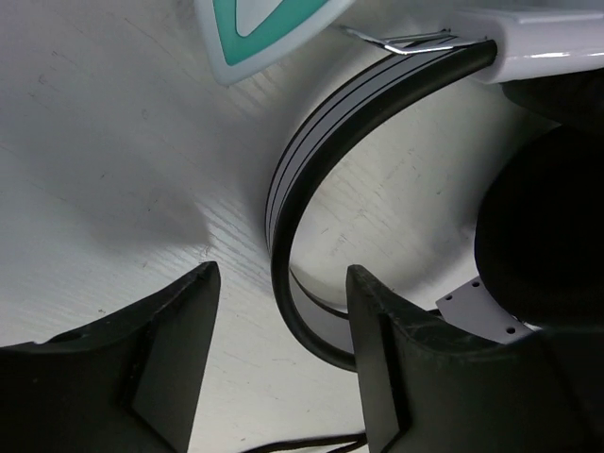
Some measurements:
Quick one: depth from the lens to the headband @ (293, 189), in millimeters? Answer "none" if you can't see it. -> Around 113 mm.
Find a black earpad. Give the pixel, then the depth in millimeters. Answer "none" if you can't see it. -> (547, 217), 174 mm
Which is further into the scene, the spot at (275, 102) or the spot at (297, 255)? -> The spot at (297, 255).
